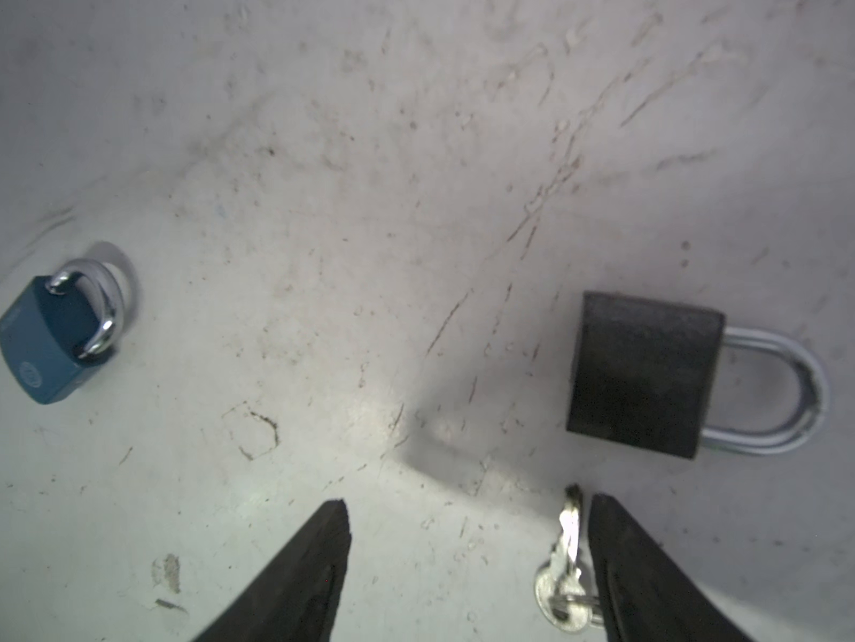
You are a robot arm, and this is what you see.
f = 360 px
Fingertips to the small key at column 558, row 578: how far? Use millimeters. 37 millimeters
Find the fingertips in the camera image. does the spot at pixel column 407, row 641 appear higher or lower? Lower
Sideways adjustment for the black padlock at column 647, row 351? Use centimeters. Right by 4.1 centimeters
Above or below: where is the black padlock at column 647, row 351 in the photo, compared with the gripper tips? Above
